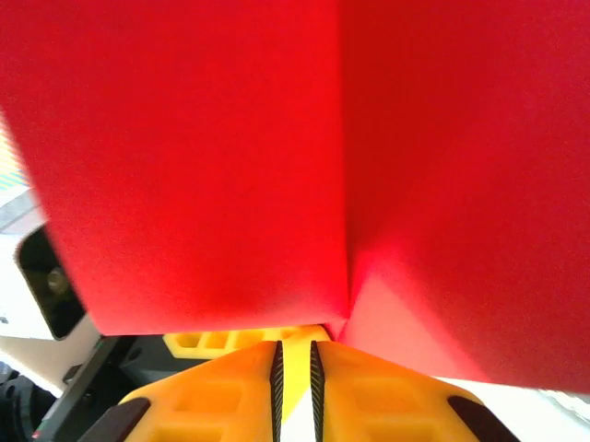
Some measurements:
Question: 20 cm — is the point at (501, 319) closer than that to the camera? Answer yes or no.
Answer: yes

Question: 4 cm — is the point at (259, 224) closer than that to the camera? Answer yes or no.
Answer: no

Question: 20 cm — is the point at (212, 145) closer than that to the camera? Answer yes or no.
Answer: yes

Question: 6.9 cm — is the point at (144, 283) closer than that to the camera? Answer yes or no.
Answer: no

